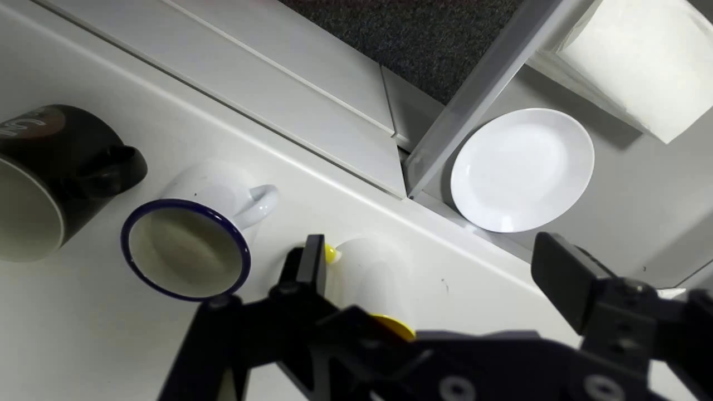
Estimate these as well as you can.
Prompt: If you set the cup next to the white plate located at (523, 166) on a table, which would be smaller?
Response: the cup

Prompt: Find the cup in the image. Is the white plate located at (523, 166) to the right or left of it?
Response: right

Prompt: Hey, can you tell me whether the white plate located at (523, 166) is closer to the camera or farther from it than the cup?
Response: farther

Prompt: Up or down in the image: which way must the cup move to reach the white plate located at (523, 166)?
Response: up

